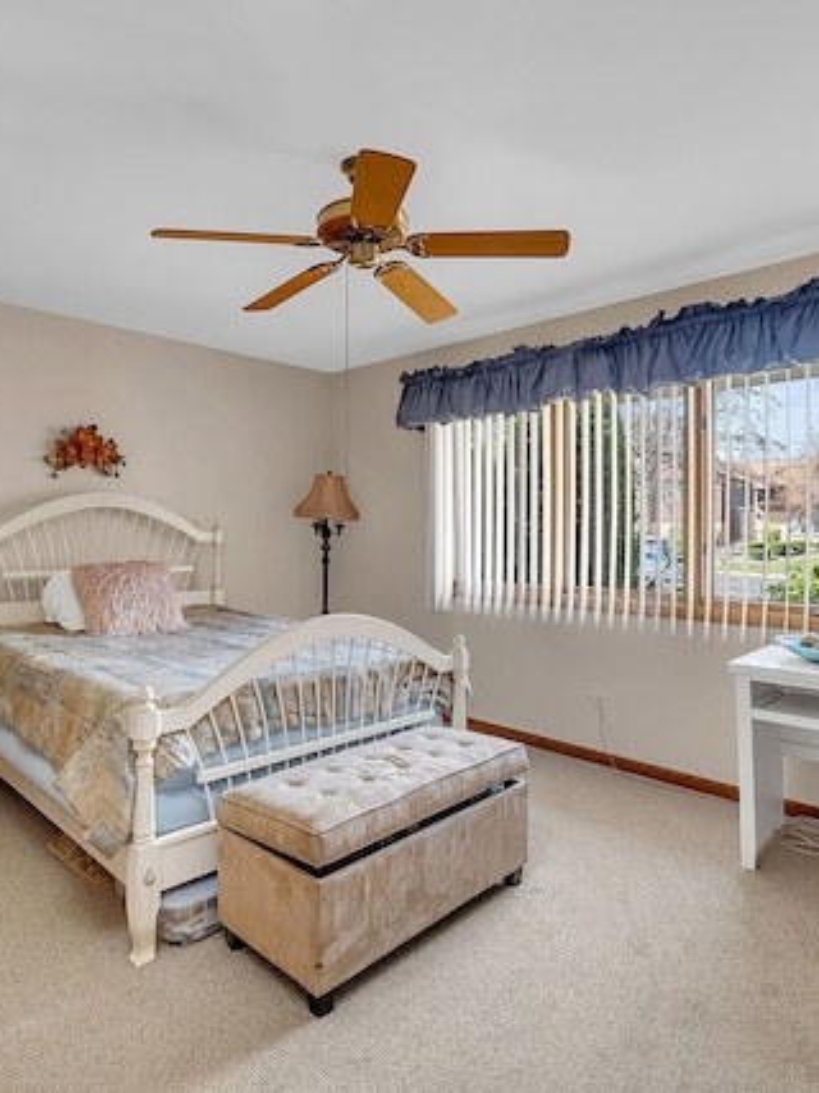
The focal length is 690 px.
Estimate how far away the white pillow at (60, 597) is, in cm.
365.3
